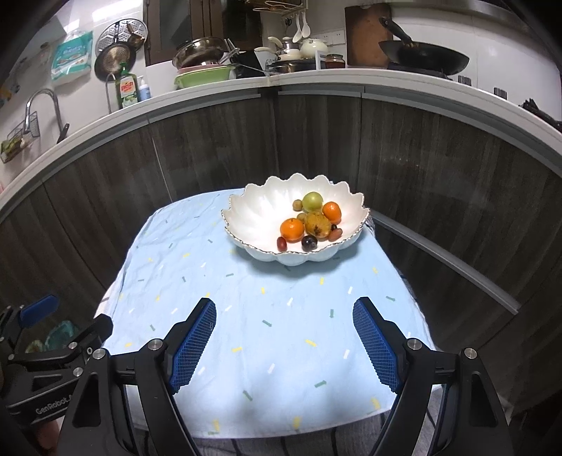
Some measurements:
The 3D distance between the surface at (126, 111) and the surface at (391, 115) comes to 68.3 centimetres.
distance from the surface at (134, 169) to the surface at (279, 142) is roughly 53.2 centimetres
The z-distance from the camera to the surface at (128, 371) is 5.6 centimetres.
